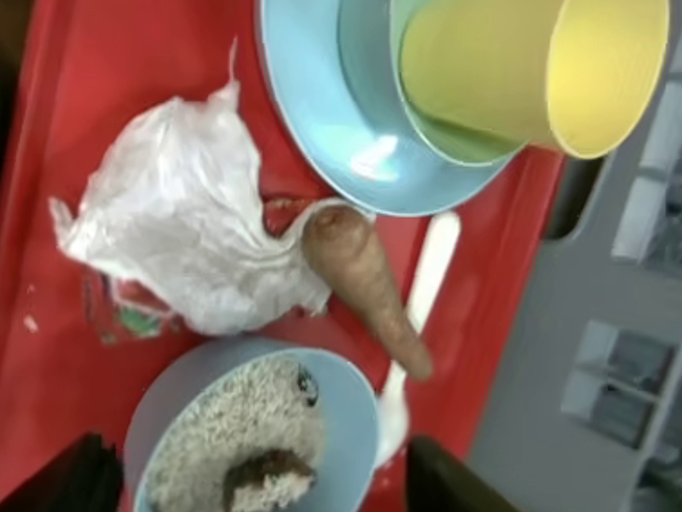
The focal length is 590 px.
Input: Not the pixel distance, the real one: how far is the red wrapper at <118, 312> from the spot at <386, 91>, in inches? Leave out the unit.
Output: 5.4
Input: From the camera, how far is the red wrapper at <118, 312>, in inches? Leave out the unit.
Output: 9.0
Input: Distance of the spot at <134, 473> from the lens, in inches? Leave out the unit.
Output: 8.6
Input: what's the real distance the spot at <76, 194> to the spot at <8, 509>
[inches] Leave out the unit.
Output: 6.5
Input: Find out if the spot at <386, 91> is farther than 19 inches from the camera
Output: No
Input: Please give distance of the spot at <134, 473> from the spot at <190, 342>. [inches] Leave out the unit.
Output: 2.3
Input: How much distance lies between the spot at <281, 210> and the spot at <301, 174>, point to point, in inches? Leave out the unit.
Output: 0.8
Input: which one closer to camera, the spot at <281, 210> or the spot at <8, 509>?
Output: spot at <8, 509>
